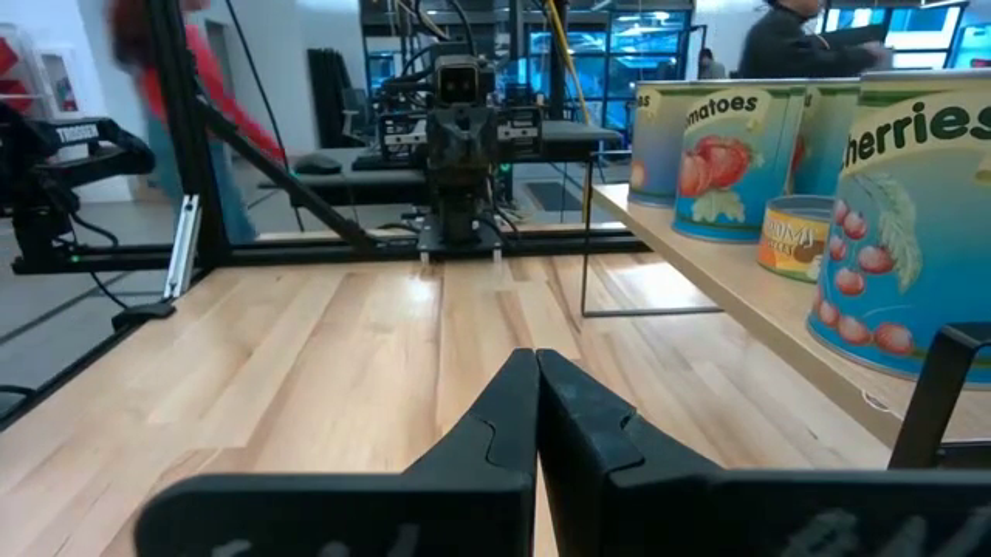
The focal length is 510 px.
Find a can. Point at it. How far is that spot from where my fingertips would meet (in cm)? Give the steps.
Where the fingertips would meet: at (542, 368), depth: about 10.9 cm
Can: at (906, 269), depth: about 16.3 cm
Ahead = object depth - fingertip depth = 16.3 - 10.9 = 5.4 cm
Right of the fingertips: about 12.4 cm
Down from the fingertips: about -2.3 cm
Straight-line distance = sqrt(ahead^2 + right^2 + down^2) = sqrt(5.4^2 + 12.4^2 + (-2.3)^2) = 13.7 cm
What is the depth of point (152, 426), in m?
0.389
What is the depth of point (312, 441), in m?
0.369
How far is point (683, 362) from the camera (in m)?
0.470
